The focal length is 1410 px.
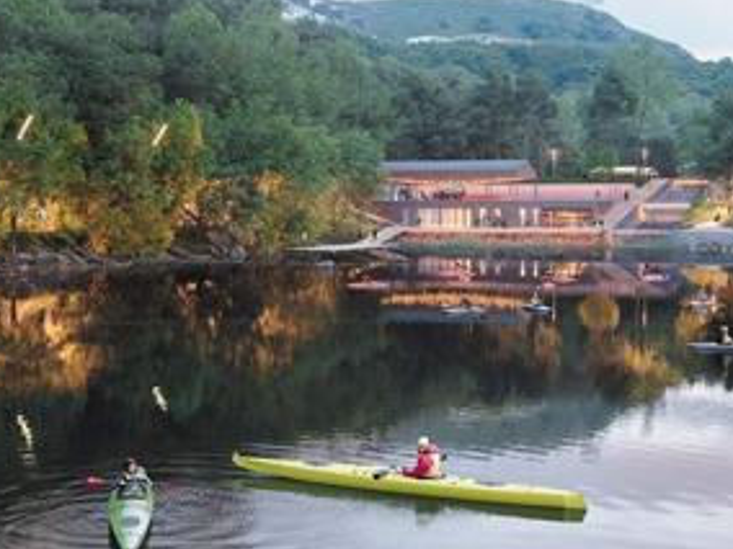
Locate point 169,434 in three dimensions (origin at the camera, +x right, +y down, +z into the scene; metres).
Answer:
(-5.52, 4.48, 39.16)

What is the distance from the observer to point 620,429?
41640 mm

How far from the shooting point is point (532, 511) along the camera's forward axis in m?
31.3

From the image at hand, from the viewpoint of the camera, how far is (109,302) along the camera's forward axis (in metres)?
74.8

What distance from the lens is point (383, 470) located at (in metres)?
32.5

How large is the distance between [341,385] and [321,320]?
2039 cm

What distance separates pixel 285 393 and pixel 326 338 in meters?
15.1

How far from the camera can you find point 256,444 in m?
37.7

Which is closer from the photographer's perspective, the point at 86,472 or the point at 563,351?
the point at 86,472

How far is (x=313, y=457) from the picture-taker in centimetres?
3649

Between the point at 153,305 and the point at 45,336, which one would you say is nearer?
the point at 45,336

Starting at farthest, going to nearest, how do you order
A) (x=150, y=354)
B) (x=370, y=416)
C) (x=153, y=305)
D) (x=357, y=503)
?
(x=153, y=305), (x=150, y=354), (x=370, y=416), (x=357, y=503)

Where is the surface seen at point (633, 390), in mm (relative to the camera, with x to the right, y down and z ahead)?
(9068, 3959, 49018)

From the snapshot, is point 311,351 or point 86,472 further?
point 311,351

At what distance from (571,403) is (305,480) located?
1516 cm

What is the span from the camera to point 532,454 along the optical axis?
37671 millimetres

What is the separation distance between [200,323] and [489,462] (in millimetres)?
31878

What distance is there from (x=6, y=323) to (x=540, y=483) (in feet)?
120

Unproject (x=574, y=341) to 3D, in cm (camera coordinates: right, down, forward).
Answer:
(898, 291, 6220)

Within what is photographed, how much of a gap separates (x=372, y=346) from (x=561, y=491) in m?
27.4

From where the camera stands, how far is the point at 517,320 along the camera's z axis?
7003 cm

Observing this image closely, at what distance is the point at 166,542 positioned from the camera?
28002mm

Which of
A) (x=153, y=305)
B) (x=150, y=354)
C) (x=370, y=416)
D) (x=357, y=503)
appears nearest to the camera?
(x=357, y=503)
